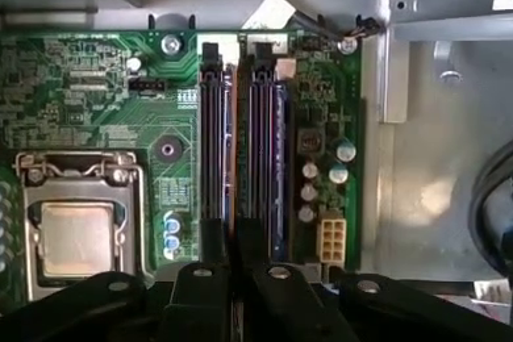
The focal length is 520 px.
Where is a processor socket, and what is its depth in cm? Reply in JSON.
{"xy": [82, 196], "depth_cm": 21.6}
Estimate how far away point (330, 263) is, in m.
0.21
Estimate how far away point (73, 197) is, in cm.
21.6
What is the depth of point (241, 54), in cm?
20.1
